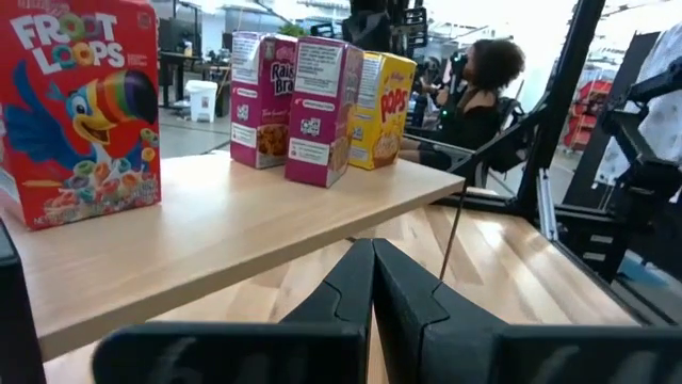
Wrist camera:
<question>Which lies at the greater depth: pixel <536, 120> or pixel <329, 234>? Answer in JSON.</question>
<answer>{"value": "pixel <536, 120>"}</answer>
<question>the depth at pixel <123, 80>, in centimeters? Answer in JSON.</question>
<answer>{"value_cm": 19.6}</answer>
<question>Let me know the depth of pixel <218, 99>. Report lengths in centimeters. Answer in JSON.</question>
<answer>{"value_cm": 565.9}</answer>
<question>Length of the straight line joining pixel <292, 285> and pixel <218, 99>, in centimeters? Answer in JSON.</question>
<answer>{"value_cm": 584.8}</answer>
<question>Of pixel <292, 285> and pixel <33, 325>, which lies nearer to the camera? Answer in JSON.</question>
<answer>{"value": "pixel <33, 325>"}</answer>
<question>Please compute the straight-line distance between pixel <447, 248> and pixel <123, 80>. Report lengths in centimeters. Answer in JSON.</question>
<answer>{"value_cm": 49.3}</answer>
